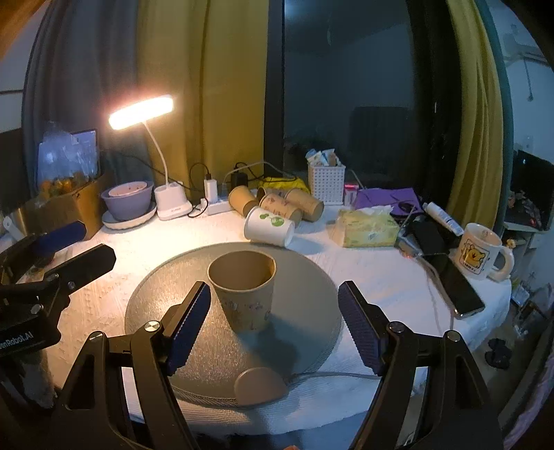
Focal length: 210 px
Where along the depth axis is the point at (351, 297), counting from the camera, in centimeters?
9.8 centimeters
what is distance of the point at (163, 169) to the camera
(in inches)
21.7 inches
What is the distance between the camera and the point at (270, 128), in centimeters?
63.1 centimeters
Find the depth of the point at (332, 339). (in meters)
0.228 meters
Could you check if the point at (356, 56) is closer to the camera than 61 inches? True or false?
True
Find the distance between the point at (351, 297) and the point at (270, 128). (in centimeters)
64.0 centimeters
